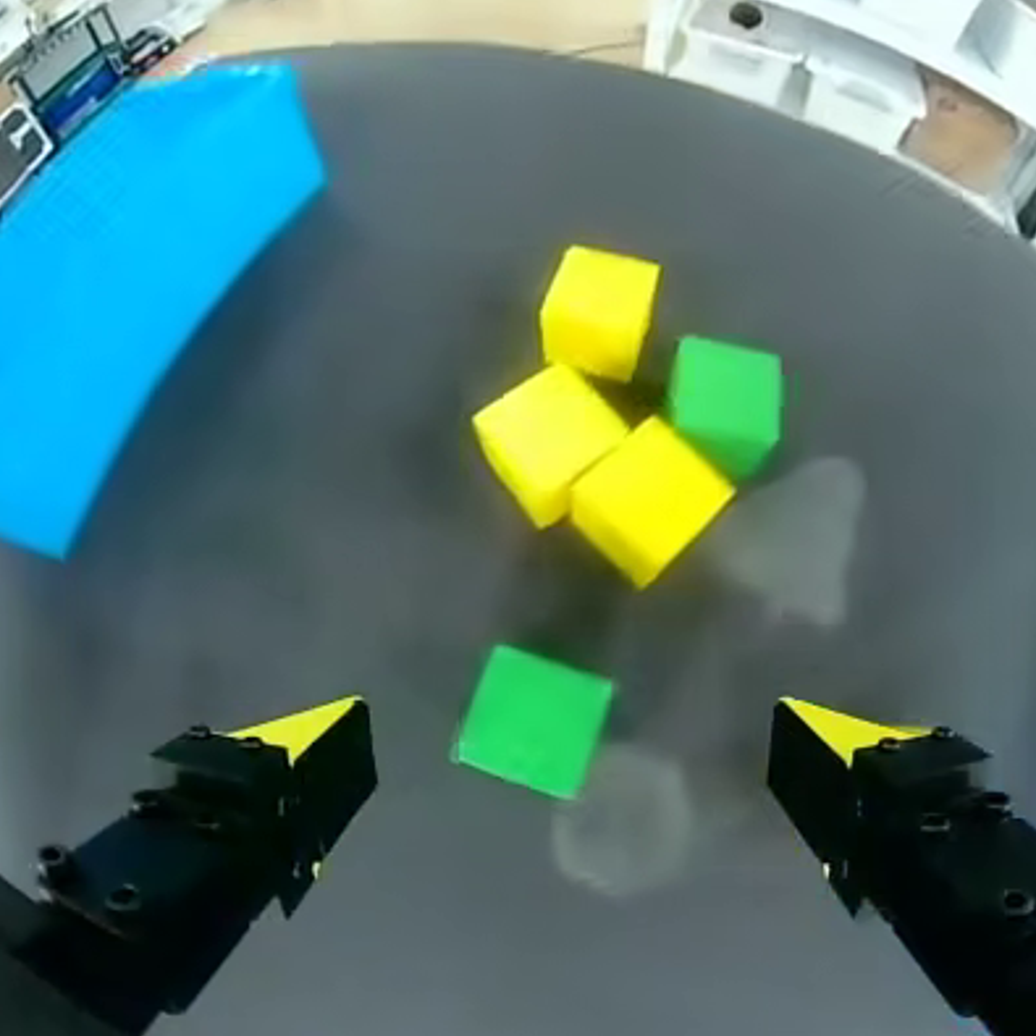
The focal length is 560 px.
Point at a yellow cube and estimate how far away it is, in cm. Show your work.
Position in the image: (654, 494)
Edge pixels: (605, 457), (691, 542)
Size in pixels = √((691 − 605)² + (542 − 457)²) = 121 px
Physical size ≈ 3.0 cm
Depth = focal length × physical size ÷ size in pixels = 560 × 3.0 ÷ 121 = 13.9 cm
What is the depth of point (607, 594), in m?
0.157
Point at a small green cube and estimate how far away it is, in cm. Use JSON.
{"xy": [536, 714], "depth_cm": 12.0}
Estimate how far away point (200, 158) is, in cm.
13.7
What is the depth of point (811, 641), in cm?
15.3
